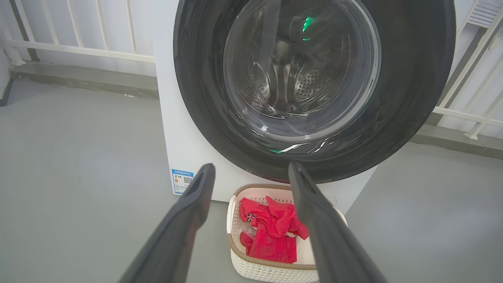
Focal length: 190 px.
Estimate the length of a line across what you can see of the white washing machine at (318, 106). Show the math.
Actual size ≈ 56.0 cm
Edge pixels: (160, 106), (434, 106)
Size in the image = 434 − 160 = 274 px
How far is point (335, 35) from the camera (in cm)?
37.9
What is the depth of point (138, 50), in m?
1.157
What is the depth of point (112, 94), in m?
1.240
